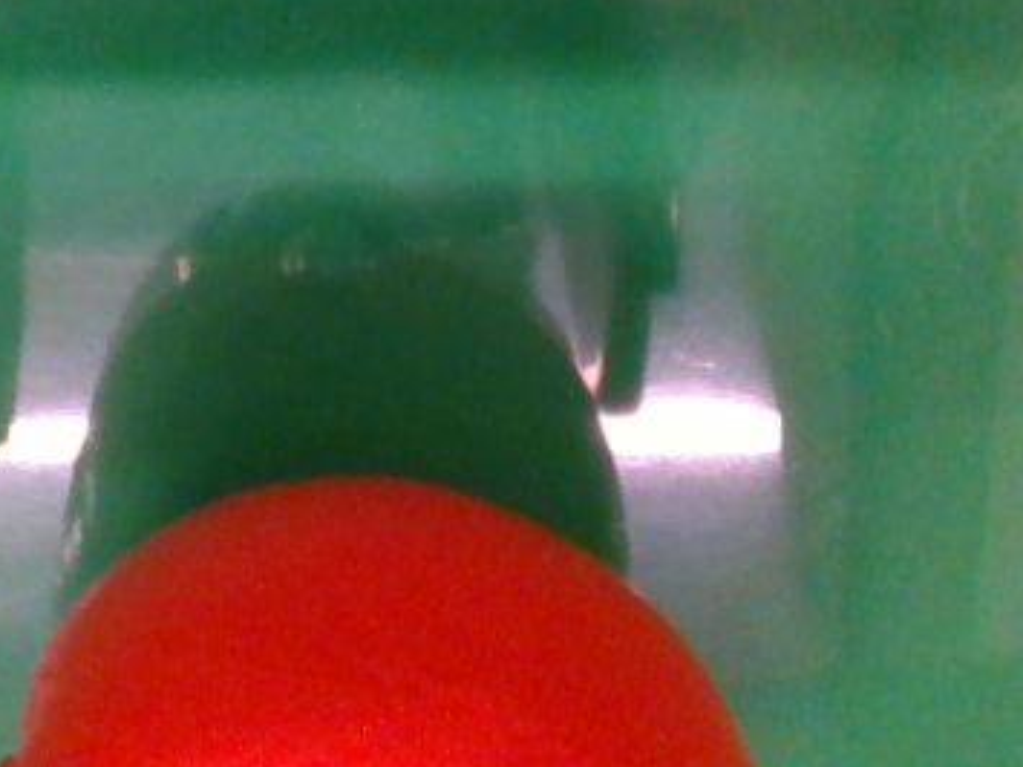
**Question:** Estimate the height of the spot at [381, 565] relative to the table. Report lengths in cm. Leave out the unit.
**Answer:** 3.7

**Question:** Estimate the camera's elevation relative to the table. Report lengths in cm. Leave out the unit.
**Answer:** 16.6

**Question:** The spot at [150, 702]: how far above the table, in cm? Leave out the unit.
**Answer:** 4.6

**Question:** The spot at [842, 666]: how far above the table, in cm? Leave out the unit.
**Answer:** 0.0

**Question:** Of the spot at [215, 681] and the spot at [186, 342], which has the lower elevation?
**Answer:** spot at [186, 342]

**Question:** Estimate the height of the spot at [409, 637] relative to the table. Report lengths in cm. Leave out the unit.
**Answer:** 4.4

